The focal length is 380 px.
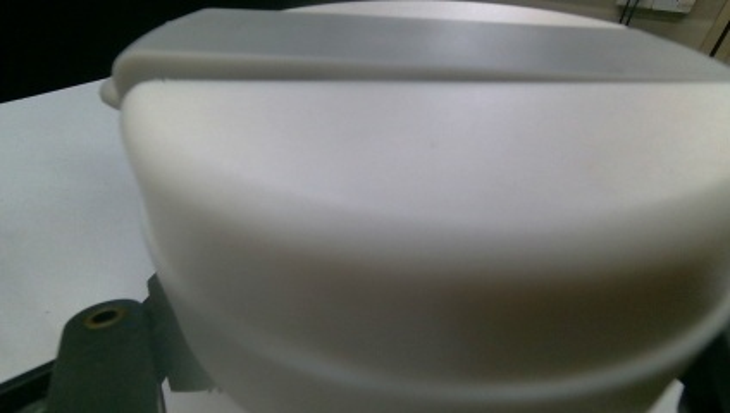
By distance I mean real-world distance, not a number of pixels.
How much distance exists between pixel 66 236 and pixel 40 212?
0.03m

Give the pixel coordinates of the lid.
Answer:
(414, 198)

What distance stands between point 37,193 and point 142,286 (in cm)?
11.2

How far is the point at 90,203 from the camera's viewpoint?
8.32 inches

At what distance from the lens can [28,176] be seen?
23.1 cm

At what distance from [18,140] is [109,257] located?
0.549ft

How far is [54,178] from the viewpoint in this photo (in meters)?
0.23

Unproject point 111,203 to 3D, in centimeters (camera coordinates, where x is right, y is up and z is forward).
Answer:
(-14.5, 0.1, 21.2)

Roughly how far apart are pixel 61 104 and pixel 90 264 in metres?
0.23

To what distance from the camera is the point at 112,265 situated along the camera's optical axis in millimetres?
177

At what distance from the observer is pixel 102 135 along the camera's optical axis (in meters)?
0.28

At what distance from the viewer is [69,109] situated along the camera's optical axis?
31.1 centimetres

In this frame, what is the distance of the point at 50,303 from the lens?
6.25 inches

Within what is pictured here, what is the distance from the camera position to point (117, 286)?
16.8cm

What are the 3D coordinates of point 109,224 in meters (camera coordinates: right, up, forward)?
(-0.136, -0.010, 0.199)
